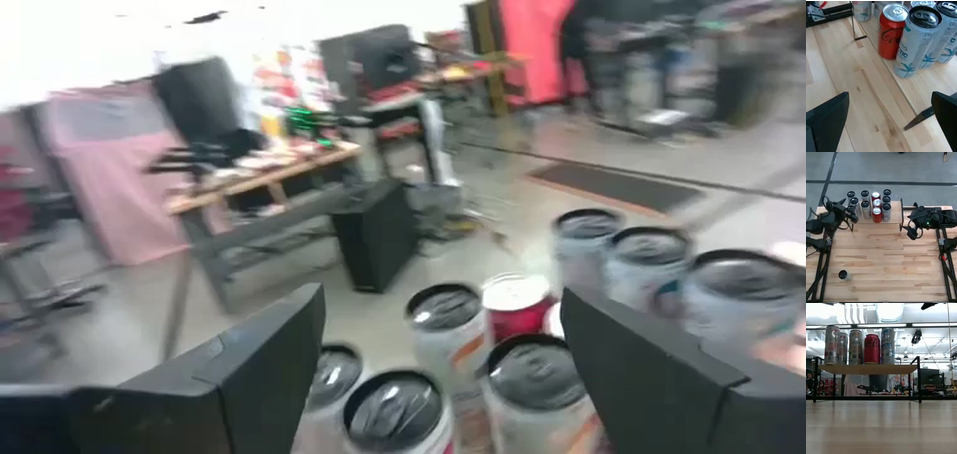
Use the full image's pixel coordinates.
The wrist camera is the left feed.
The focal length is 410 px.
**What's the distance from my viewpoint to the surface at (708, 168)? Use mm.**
2823 mm

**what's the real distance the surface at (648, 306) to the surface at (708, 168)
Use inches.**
127.8 in

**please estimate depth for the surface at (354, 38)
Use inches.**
109.6 in

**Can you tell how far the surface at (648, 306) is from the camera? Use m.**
0.273 m

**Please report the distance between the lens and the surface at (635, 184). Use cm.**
290.0 cm

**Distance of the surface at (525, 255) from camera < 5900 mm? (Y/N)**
Y

